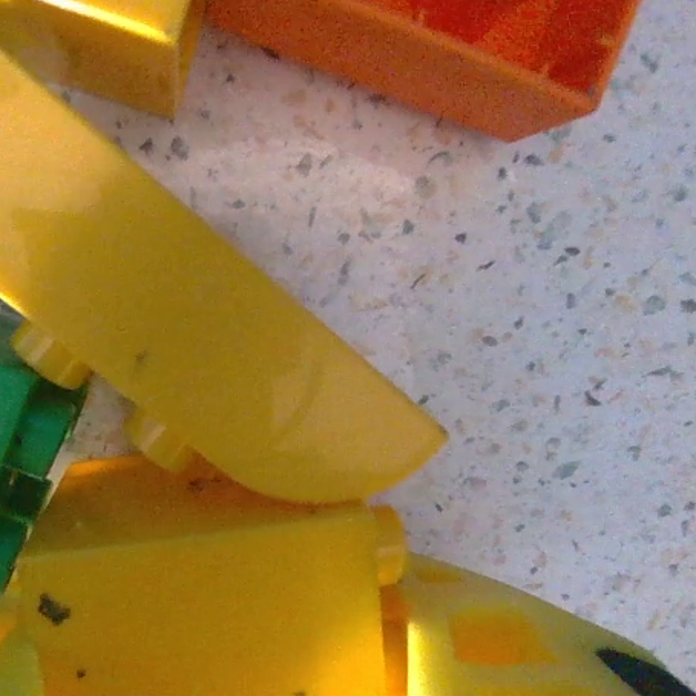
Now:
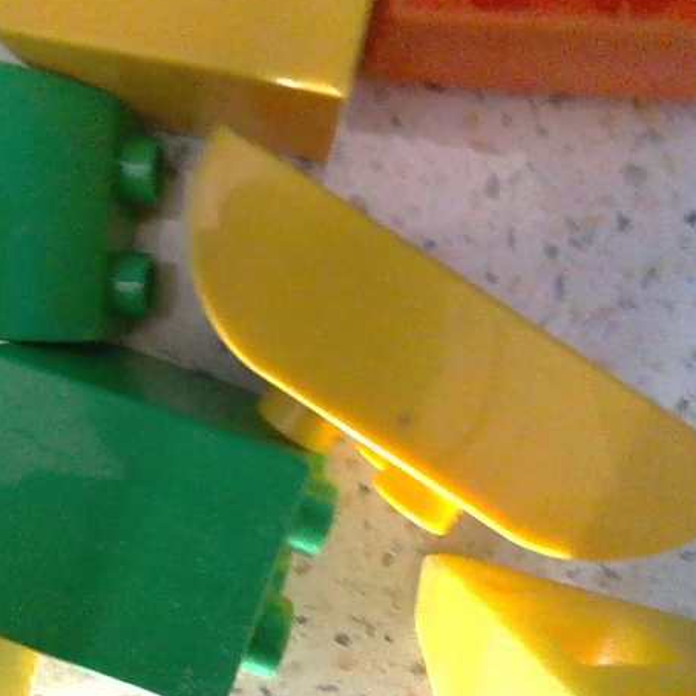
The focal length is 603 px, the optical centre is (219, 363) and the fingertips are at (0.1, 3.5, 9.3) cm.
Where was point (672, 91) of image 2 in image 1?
[465, 117]
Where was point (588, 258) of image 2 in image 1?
[373, 251]
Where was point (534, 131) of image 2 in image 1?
[350, 123]
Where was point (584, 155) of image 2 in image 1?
[388, 157]
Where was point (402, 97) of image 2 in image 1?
[241, 56]
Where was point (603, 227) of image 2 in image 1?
[390, 227]
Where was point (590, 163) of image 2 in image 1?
[392, 166]
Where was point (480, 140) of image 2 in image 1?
[303, 117]
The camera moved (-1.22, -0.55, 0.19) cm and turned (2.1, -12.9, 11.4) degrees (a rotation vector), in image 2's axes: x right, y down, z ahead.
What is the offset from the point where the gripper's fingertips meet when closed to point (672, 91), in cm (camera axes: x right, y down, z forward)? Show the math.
In image 1: (465, 117)
Lens distortion: small
Corrected for the turn = (465, 117) rotated by (-2.1, 12.9, -11.4) degrees = (575, 53)
Parallax in x = 575 - 672 = -97 px
Pixels from centre = 575 - 219 = 356 px
Depth = (focal length * move right - pixels from centre * move ahead) / parallax = (603 * (-1.22) - 356 * 0.19) / (-97) = (-735.66 - 67.64) / (-97) = -803.3 / (-97) = 8.3 cm
Right of the camera = (x - centre x) * depth / focal length = (672 - 219) * 8.3 / 603 = 6.2 cm
Down from the camera = (y - centre y) * depth / focal length = (91 - 363) * 8.3 / 603 = -3.7 cm
From the fingertips = (right, down, depth) - fingertips = (6.2, -3.7, 8.3) - (0.1, 3.5, 9.3) = (6.1, -7.2, -1.0) cm
Would the fingertips close on that exact spot? no
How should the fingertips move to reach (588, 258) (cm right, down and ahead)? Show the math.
In image 1: (373, 251)
Lens distortion: small
Corrected for the turn = (373, 251) rotated by (-2.1, 12.9, -11.4) degrees = (500, 221)
Parallax in x = 500 - 588 = -88 px
Pixels from centre = 500 - 219 = 281 px
Depth = (focal length * move right - pixels from centre * move ahead) / parallax = (603 * (-1.22) - 281 * 0.19) / (-88) = (-735.66 - 53.39) / (-88) = -789.05 / (-88) = 9.0 cm
Right of the camera = (x - centre x) * depth / focal length = (588 - 219) * 9.0 / 603 = 5.5 cm
Down from the camera = (y - centre y) * depth / focal length = (258 - 363) * 9.0 / 603 = -1.6 cm
From the fingertips = (right, down, depth) - fingertips = (5.5, -1.6, 9.0) - (0.1, 3.5, 9.3) = (5.4, -5.1, -0.3) cm
Would the fingertips close on that exact spot? no
